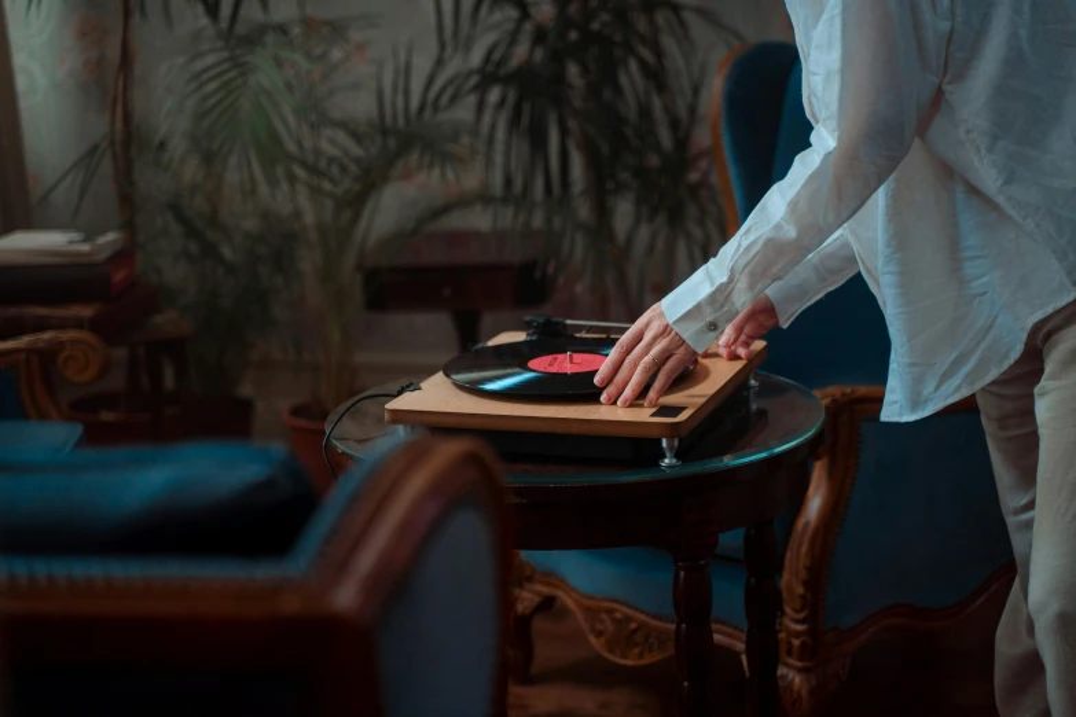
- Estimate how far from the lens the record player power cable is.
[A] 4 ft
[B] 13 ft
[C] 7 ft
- C
